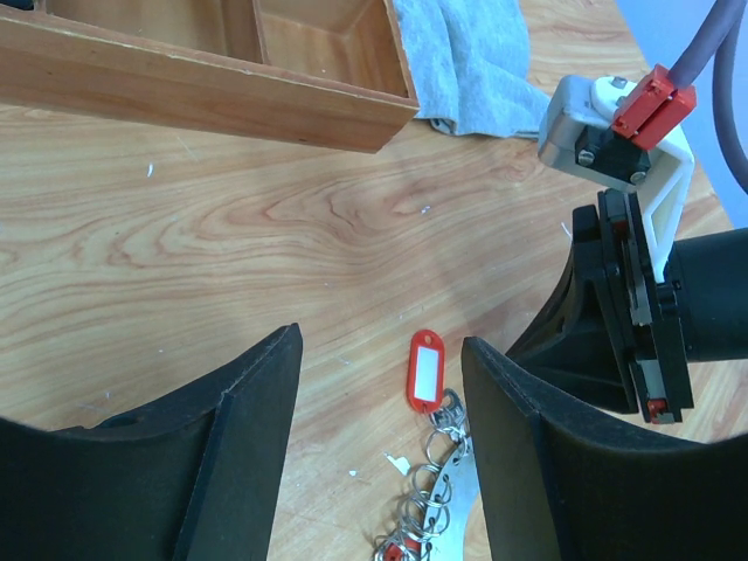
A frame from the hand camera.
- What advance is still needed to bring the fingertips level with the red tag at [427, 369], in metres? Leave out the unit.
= 0.050
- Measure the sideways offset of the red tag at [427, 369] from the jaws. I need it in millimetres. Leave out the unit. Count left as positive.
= -26
